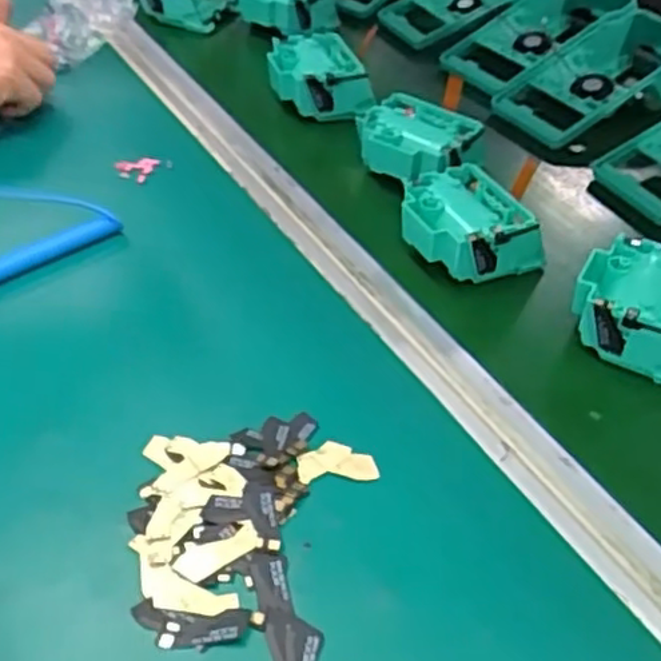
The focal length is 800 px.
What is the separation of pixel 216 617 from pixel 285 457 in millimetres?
86

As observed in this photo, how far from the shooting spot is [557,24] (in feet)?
2.757

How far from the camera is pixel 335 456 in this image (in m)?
0.384

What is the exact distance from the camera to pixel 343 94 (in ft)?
2.133

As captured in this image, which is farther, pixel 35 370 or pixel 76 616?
pixel 35 370

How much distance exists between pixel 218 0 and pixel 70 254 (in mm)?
414

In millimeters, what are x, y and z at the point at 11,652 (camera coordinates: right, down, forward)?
(-125, 126, 311)

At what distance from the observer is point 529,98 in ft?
2.310

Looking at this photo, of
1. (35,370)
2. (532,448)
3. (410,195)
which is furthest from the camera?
(410,195)

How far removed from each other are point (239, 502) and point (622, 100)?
49.2 centimetres

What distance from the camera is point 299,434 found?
1.296 ft

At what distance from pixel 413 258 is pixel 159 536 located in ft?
0.842

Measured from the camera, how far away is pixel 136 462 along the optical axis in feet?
1.254

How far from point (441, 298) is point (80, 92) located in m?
0.369

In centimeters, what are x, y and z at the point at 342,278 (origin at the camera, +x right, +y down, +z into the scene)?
(0.8, -3.1, 49.7)

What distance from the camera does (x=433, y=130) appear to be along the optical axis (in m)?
0.587

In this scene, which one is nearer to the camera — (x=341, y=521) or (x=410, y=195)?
(x=341, y=521)

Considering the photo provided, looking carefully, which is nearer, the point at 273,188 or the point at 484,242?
the point at 484,242

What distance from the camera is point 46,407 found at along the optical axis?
17.04 inches

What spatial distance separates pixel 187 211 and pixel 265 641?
32.6 centimetres

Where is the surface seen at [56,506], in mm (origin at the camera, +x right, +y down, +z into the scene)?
(-126, 82, 373)

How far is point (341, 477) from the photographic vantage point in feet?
1.233

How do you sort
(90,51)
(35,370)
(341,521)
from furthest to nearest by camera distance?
(90,51) → (35,370) → (341,521)
